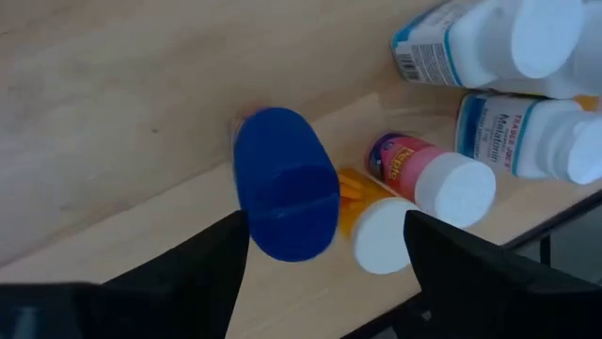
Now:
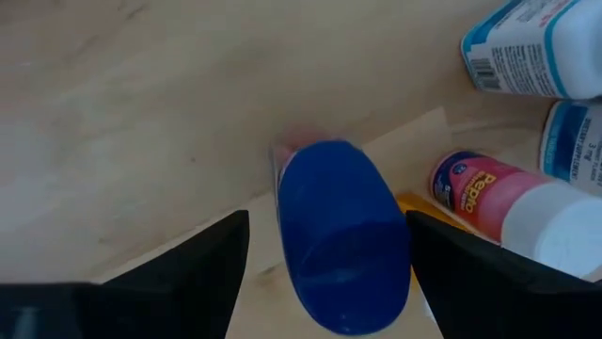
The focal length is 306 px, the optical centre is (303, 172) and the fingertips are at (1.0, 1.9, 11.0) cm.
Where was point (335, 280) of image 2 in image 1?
[277, 216]
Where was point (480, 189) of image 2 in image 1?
[401, 160]
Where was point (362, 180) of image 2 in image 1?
[301, 138]
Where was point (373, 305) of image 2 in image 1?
[307, 235]
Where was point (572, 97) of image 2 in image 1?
[466, 86]
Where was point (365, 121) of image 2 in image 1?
[311, 102]
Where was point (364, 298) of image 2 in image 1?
[300, 229]
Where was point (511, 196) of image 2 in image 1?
[422, 164]
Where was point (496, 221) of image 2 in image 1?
[411, 184]
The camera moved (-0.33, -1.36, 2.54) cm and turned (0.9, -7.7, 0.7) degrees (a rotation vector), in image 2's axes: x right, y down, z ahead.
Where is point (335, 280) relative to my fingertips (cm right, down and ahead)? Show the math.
Same point in image 1: (277, 216)
Lens distortion: small
Corrected for the turn = (277, 216) rotated by (-0.9, 7.7, -0.7) degrees = (319, 221)
Shift in y = 221 - 280 = -59 px
Pixels from centre = 221 - 172 = 49 px
Depth = (focal length * move down - pixels from centre * move ahead) / shift = (306 * (-1.36) - 49 * 2.54) / (-59) = (-416.16 - 124.46) / (-59) = -540.62 / (-59) = 9.2 cm
Right of the camera = (x - centre x) * depth / focal length = (335 - 303) * 9.2 / 306 = 1.0 cm
Down from the camera = (y - centre y) * depth / focal length = (280 - 172) * 9.2 / 306 = 3.2 cm
Offset = (right, down, depth) - fingertips = (1.0, 3.2, 9.2) - (1.0, 1.9, 11.0) = (0.0, 1.3, -1.8) cm
Is that point where the fingertips would close? yes
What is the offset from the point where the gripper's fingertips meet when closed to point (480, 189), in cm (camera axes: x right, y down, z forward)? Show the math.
Same point in image 1: (401, 160)
Lens distortion: small
Corrected for the turn = (401, 160) rotated by (-0.9, 7.7, -0.7) degrees = (448, 163)
Shift in x = 448 - 480 = -32 px
Pixels from centre = 448 - 303 = 145 px
Depth = (focal length * move right - pixels from centre * move ahead) / shift = (306 * (-0.33) - 145 * 2.54) / (-32) = (-100.98 - 368.3) / (-32) = -469.28 / (-32) = 14.7 cm
Right of the camera = (x - centre x) * depth / focal length = (480 - 303) * 14.7 / 306 = 8.5 cm
Down from the camera = (y - centre y) * depth / focal length = (189 - 172) * 14.7 / 306 = 0.8 cm
Offset = (right, down, depth) - fingertips = (8.5, 0.8, 14.7) - (1.0, 1.9, 11.0) = (7.5, -1.1, 3.7) cm
Is that point where the fingertips would close? no
